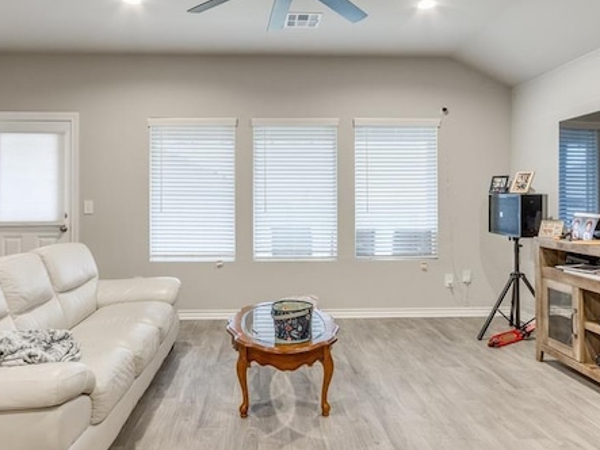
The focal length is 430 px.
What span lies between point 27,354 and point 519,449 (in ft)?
7.91

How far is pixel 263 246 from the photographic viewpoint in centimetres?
472

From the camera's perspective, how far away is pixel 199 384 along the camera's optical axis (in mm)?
3135

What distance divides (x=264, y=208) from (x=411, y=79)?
7.10 feet

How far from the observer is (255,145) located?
4.63m

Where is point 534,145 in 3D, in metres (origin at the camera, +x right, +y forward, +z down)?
(2.43, 4.37, -0.83)

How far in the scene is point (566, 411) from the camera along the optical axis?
2.72m

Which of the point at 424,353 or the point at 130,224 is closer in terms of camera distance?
the point at 424,353

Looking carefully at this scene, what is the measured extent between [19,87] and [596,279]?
5.55 meters

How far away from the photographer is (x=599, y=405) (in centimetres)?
278

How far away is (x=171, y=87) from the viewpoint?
4.58m

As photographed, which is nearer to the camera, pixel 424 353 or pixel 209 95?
pixel 424 353

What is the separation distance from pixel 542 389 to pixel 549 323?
0.60 metres

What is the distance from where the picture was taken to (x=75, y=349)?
2.24 meters

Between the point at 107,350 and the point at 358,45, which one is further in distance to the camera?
the point at 358,45

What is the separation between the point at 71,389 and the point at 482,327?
3582 mm

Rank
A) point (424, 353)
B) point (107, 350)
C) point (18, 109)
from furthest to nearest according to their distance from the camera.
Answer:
point (18, 109) > point (424, 353) > point (107, 350)

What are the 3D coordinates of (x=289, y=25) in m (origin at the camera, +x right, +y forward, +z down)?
(-0.10, 3.67, -1.77)

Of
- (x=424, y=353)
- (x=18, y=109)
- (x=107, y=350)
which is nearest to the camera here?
(x=107, y=350)

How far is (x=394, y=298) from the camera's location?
478cm

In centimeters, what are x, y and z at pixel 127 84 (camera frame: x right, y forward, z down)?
(-186, 456, -152)

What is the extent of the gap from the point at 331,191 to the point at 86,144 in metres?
2.69

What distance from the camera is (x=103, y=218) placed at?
465 cm
